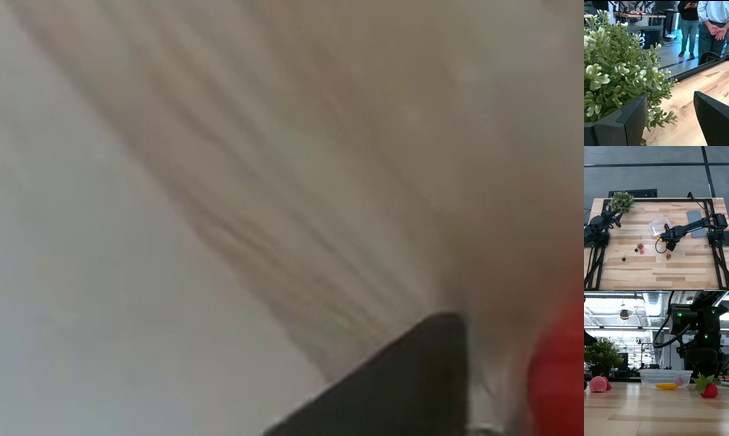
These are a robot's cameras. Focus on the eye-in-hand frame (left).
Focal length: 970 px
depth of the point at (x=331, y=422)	8 cm
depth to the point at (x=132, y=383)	12 cm
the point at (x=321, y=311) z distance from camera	11 cm
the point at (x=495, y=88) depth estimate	10 cm
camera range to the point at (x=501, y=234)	10 cm
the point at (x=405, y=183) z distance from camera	10 cm
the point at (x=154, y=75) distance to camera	10 cm
